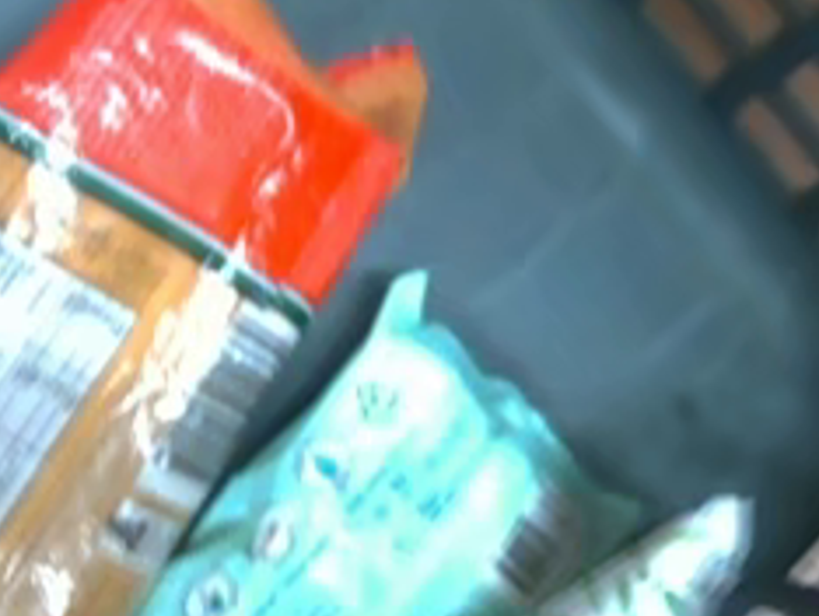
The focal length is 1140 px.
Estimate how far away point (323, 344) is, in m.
0.256
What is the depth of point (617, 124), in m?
0.281
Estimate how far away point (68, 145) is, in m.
0.225
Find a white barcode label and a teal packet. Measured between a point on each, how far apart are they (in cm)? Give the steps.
White barcode label: at (194, 449), depth: about 22.9 cm
Teal packet: at (411, 516), depth: about 24.2 cm
Difference in the image plane: about 4.5 cm
Depth difference = 24.2 - 22.9 = 1.3 cm
Distance = sqrt(difference in the image plane^2 + depth difference^2) = sqrt(4.5^2 + 1.3^2) = 4.7 cm
